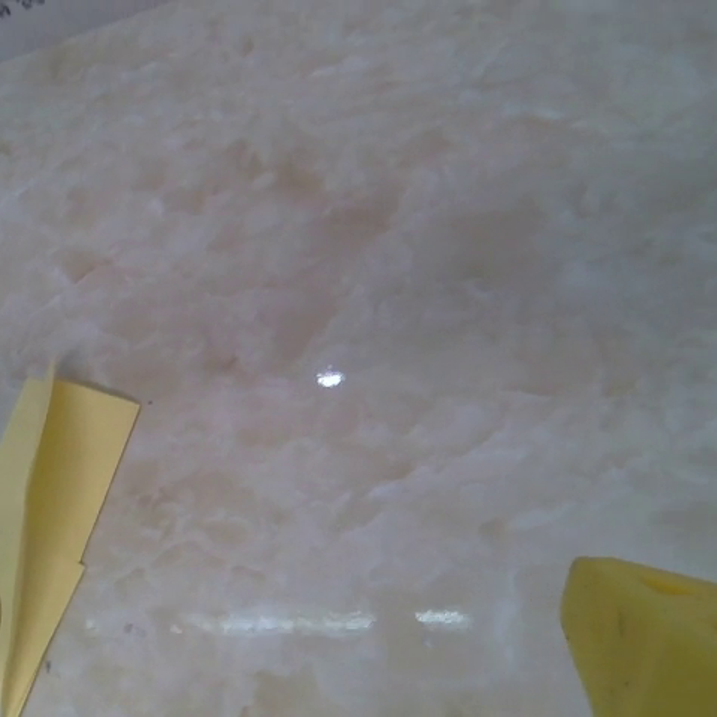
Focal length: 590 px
> What's the distance between the gripper's fingertips and the paper plane near (47,495)? Answer in centimetres.
about 29.6 cm
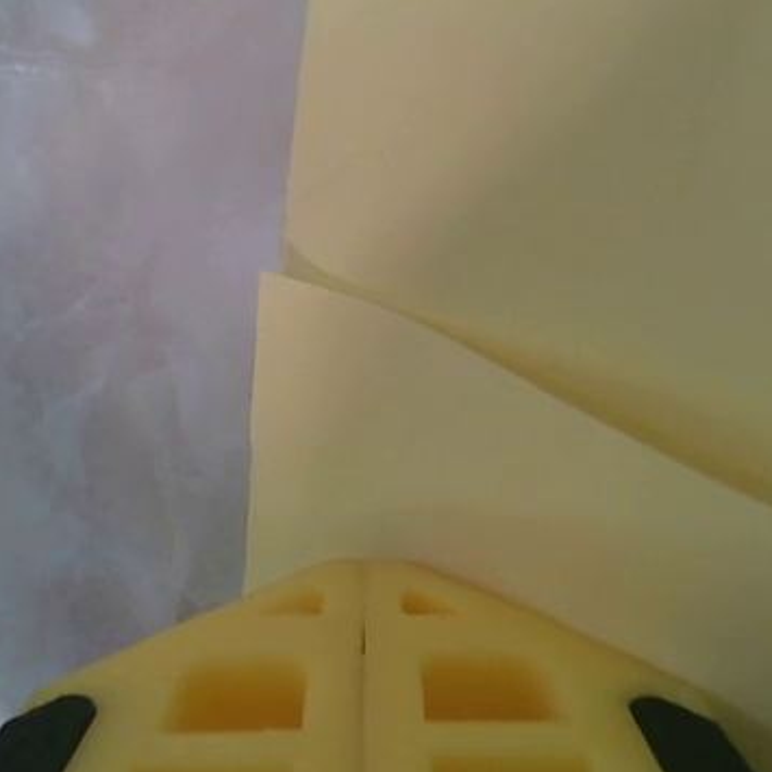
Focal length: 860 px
> What's the distance between the gripper's fingertips and the paper near (690,77)? Answer in centimetres.
about 6.3 cm
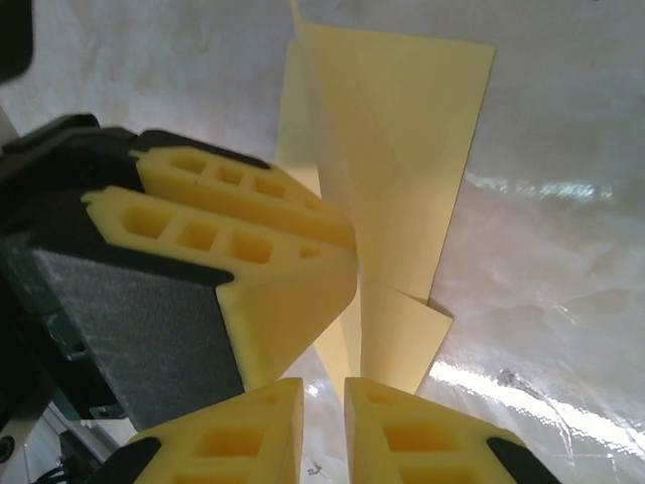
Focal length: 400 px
> What's the distance between the gripper's fingertips and the creased paper near (403,151)? Answer in centimetres.
about 10.2 cm
